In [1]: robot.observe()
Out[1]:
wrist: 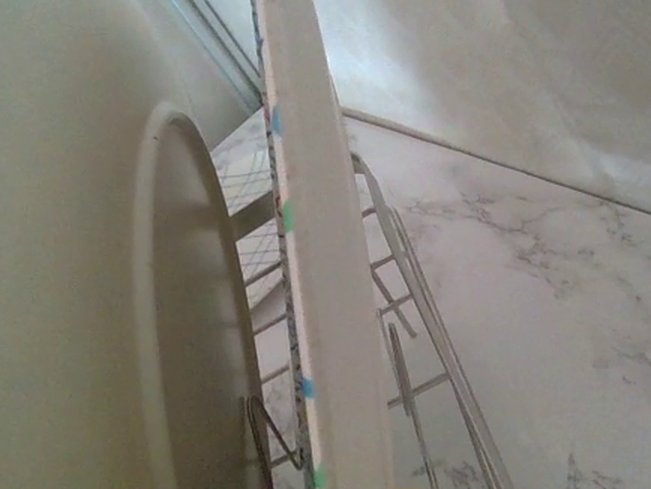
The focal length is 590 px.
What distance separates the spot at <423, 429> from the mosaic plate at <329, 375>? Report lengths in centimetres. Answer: 24.3 cm
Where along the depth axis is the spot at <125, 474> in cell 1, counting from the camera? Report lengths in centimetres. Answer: 9.3 cm
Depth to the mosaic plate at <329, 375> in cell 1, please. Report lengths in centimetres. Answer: 6.0 cm
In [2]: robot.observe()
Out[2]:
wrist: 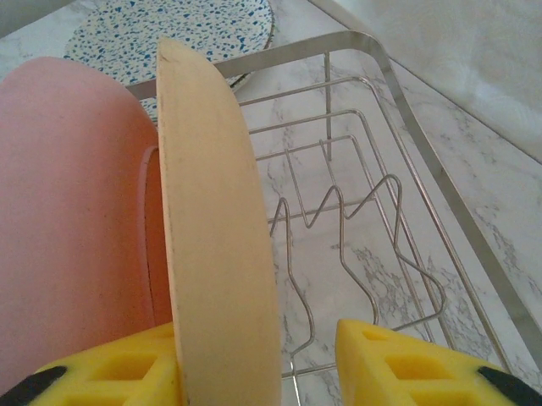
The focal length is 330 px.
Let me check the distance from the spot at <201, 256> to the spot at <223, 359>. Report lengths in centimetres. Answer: 2.2 cm
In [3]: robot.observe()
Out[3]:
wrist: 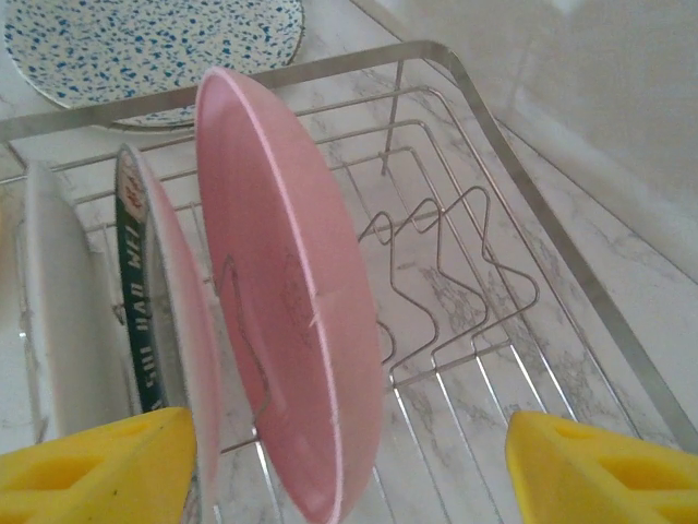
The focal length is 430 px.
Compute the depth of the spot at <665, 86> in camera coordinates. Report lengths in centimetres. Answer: 28.3 cm
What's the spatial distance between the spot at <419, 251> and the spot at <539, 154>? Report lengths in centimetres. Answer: 15.9 cm
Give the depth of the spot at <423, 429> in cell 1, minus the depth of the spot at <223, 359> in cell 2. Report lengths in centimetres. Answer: 21.8 cm
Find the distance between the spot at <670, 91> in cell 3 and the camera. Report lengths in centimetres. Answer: 28.3 cm
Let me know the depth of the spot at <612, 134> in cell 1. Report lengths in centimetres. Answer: 28.0 cm
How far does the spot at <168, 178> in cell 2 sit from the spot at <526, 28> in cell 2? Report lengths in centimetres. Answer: 27.6 cm
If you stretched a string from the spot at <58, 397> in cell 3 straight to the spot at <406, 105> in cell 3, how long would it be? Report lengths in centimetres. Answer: 36.5 cm
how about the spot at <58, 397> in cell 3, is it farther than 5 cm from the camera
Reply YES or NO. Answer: YES
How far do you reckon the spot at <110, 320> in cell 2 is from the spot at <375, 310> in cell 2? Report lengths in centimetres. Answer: 20.2 cm
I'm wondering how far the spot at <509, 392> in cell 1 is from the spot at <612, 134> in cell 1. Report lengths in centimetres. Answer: 13.5 cm
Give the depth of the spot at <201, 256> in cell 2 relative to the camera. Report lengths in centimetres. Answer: 6.7 cm
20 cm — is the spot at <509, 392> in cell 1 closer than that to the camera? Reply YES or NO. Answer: NO
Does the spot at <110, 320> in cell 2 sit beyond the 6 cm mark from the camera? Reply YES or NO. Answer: YES
